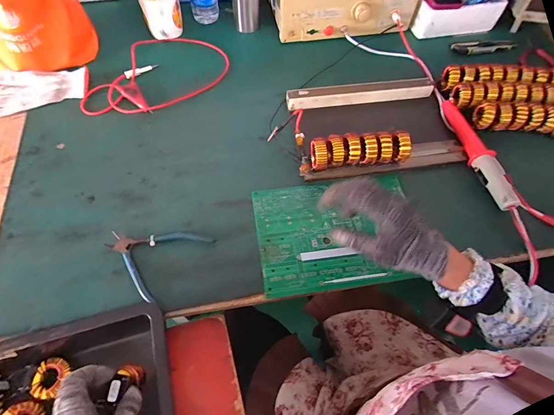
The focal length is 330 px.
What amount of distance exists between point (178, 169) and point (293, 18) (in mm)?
435

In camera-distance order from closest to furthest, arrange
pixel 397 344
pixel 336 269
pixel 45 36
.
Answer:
pixel 336 269 → pixel 397 344 → pixel 45 36

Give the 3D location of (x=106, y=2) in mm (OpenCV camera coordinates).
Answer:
(-442, -531, 844)

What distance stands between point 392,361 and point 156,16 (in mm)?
816

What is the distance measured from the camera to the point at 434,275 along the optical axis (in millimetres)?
349

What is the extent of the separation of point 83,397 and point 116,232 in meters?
0.244

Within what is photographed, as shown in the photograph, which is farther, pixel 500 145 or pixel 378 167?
pixel 500 145

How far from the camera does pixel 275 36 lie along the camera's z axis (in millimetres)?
771

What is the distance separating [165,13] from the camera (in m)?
0.698

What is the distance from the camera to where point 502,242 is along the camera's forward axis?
0.499m

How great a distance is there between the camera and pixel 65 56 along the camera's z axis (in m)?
0.663

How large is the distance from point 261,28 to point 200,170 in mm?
445

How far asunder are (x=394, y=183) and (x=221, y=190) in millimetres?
297

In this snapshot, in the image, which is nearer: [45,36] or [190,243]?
[190,243]

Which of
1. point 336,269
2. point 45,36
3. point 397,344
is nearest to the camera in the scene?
point 336,269

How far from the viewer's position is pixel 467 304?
35.7cm

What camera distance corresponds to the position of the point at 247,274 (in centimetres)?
47.5

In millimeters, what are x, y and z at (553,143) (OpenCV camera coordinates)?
(530, -122, 623)

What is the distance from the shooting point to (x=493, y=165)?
0.543 m

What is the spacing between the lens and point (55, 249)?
19.30 inches

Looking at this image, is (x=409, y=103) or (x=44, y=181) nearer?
(x=44, y=181)

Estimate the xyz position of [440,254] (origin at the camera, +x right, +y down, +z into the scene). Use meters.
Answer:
(0.177, 0.051, 0.353)

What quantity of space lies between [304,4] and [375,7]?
0.158 meters
